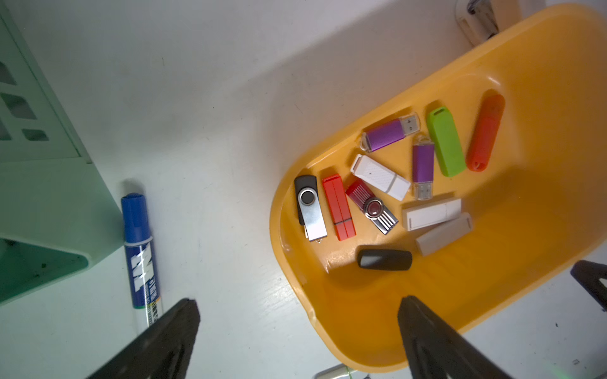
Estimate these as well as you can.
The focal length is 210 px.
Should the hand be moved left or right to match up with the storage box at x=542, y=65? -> right
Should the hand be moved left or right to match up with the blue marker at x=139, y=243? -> left
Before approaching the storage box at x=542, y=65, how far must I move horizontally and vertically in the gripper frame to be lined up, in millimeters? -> right 171 mm, up 92 mm
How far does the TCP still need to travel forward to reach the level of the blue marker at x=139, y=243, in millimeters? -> 64 mm
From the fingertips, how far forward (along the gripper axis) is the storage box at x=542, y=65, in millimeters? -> 108 mm
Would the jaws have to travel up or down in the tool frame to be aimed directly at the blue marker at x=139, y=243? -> down
